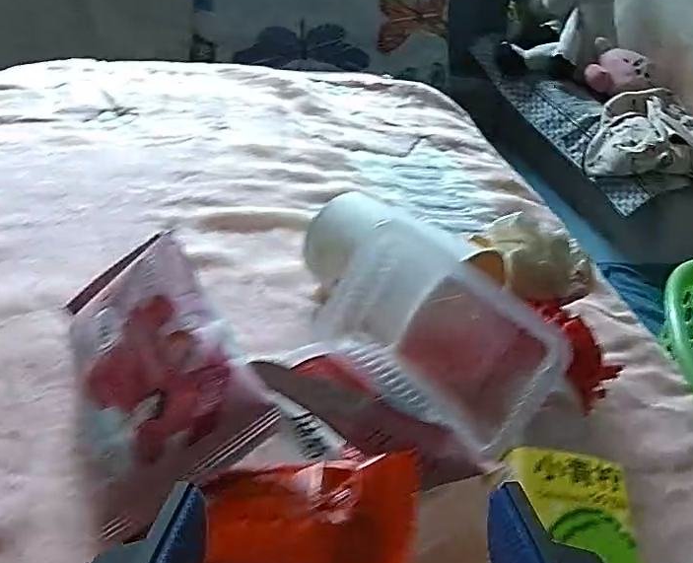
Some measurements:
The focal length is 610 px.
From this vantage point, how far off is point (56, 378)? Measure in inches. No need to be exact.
10 inches.

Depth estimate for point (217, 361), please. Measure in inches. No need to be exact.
8 inches.

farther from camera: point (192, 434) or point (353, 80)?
Point (353, 80).

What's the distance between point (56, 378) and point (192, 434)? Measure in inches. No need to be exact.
4 inches.

